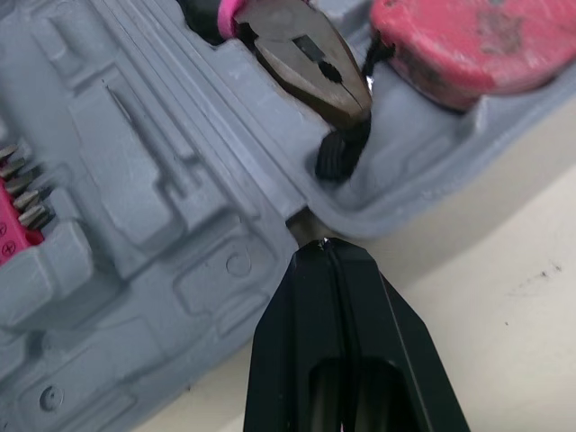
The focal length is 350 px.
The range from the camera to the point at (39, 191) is 12.6 centimetres.
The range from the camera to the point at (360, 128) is 10.6 centimetres.
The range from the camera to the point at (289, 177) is 10.3 centimetres.
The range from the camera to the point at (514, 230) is 11.2 centimetres.
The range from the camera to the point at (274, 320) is 6.8 centimetres.
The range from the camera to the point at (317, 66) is 10.9 centimetres.
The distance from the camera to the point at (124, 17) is 14.3 centimetres.
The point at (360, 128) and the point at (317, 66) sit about 2.4 centimetres from each other.
